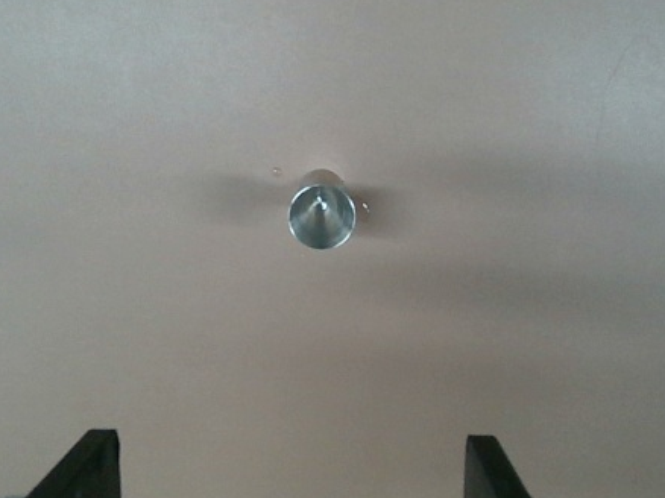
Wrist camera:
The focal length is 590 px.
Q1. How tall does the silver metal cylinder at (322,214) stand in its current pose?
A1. 113 mm

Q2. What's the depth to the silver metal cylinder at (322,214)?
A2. 430 mm

